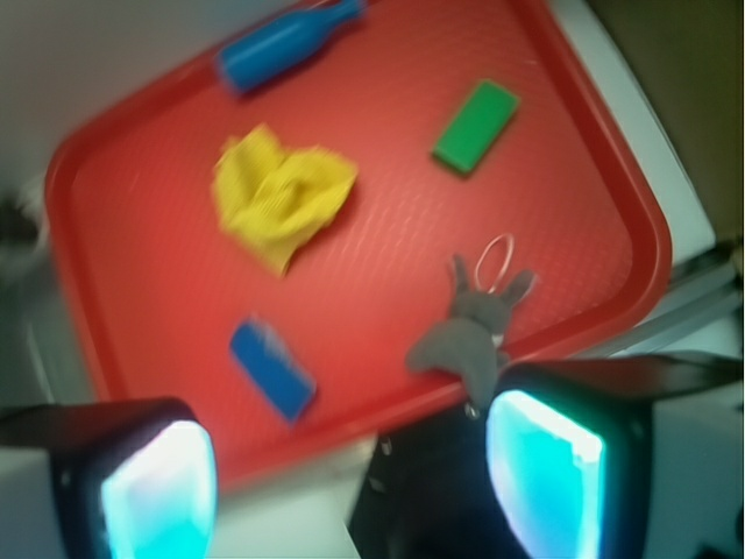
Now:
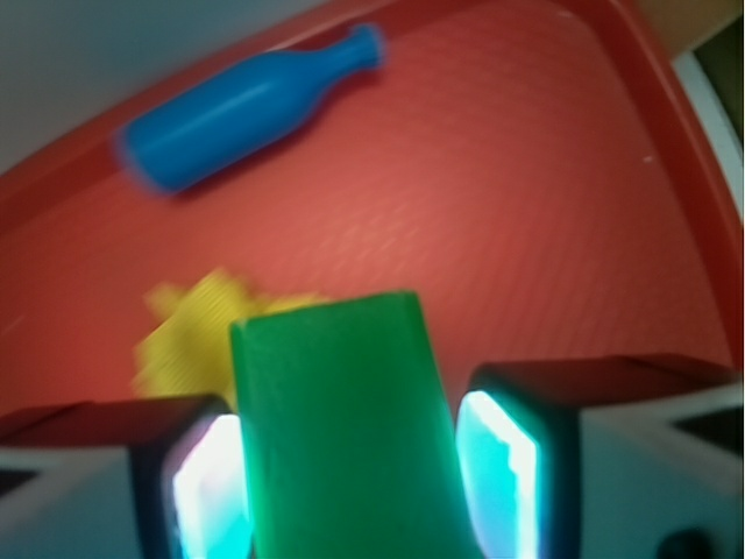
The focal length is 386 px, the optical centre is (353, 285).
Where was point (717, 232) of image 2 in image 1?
[576, 97]
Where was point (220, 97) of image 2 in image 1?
[272, 34]
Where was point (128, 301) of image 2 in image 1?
[212, 159]
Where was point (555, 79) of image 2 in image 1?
[471, 19]
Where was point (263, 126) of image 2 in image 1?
[295, 49]
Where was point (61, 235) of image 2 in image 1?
[173, 124]
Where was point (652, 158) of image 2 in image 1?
[534, 61]
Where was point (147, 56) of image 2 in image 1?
[232, 17]
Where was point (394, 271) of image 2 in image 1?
[369, 133]
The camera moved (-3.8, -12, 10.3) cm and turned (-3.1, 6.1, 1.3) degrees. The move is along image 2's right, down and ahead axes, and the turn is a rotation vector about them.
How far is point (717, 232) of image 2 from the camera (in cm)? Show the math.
Same point in image 1: (576, 97)
Lens distortion: too large to triangulate
Depth by eye ≈ 15.2 cm
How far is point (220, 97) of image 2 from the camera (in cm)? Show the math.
Same point in image 1: (272, 34)
Lens distortion: too large to triangulate
Depth by eye ≈ 15.0 cm
